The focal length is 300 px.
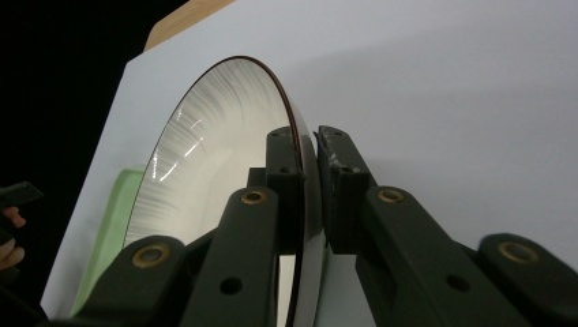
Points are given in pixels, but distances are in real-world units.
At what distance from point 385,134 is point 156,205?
0.518 ft

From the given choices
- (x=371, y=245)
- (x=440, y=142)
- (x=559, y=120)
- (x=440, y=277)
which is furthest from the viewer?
(x=440, y=142)

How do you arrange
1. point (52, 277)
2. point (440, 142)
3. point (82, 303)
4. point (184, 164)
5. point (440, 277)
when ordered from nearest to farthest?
point (440, 277) < point (440, 142) < point (184, 164) < point (82, 303) < point (52, 277)

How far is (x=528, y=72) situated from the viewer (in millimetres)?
138

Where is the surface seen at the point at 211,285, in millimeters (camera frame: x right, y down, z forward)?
(-13, 20, 49)

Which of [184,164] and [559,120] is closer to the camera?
[559,120]

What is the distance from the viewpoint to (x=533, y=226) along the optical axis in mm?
121

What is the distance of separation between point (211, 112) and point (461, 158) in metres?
0.140

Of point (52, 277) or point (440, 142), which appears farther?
point (52, 277)

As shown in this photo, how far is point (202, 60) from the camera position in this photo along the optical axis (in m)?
0.385

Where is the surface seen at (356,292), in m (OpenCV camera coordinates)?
(0.037, 0.071, 0.162)

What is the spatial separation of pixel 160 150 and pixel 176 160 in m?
0.016

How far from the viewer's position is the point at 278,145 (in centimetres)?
9.5

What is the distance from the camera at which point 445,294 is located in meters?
0.045

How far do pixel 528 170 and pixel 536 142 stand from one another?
0.044 feet

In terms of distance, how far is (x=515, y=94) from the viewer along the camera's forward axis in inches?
5.49

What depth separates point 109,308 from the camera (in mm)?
45

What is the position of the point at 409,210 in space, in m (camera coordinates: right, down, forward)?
(0.028, 0.011, 0.068)

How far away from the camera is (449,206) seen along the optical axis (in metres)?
0.144

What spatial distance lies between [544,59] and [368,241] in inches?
5.25

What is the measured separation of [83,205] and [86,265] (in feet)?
0.497

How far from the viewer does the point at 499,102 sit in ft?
0.469

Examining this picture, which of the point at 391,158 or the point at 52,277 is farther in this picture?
the point at 52,277
